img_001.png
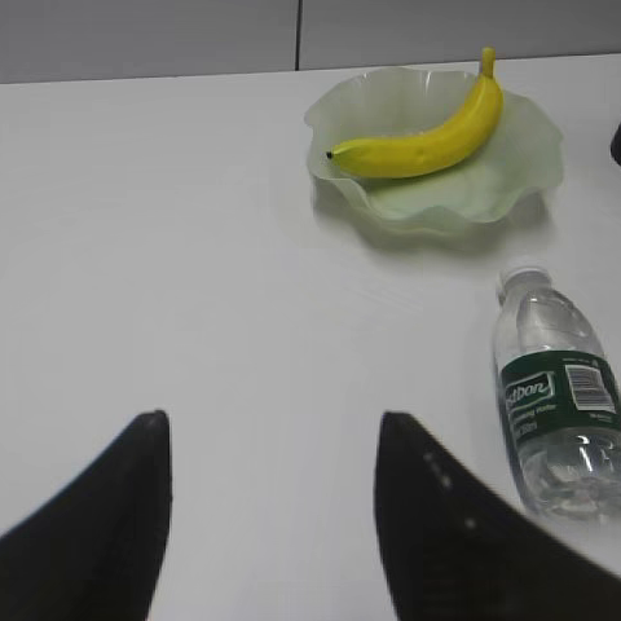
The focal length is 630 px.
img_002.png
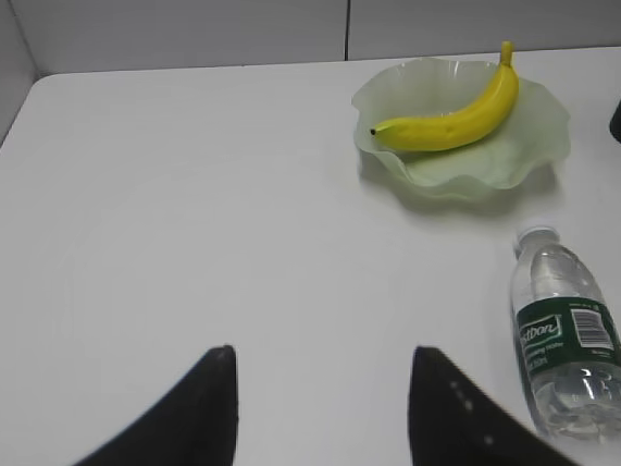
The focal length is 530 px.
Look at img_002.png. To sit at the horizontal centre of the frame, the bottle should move left.
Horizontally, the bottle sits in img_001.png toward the right.
